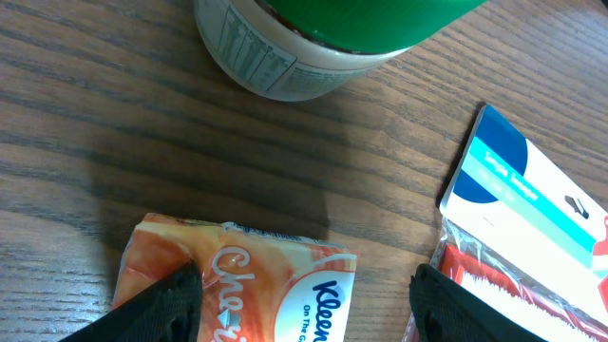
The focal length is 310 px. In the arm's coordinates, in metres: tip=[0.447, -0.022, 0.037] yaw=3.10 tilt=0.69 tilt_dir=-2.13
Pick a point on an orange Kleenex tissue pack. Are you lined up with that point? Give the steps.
Orange Kleenex tissue pack: at (246, 284)
Where the gripper would land, going straight down: (297, 277)
Gap right in the image ≈ -0.016 m
Gap up in the image ≈ -0.002 m
Image right, in the arm's axes = (cos(yaw), sin(yaw)) = (cos(3.10), sin(3.10)) = (-0.999, 0.042)
Image up, in the arm's axes = (-sin(yaw), cos(yaw)) = (-0.042, -0.999)
Move = gap right * image right + gap up * image up = -0.016 * (-0.999, 0.042) + (-0.002) * (-0.042, -0.999) = (0.016, 0.001) m
Goal = tip + move = (0.447, -0.022) + (0.016, 0.001) = (0.463, -0.021) m
Distance to move = sqrt(0.016^2 + 0.001^2) = 0.016 m
Lined up (within 0.02 m)? 0.016 < 0.02, so yes
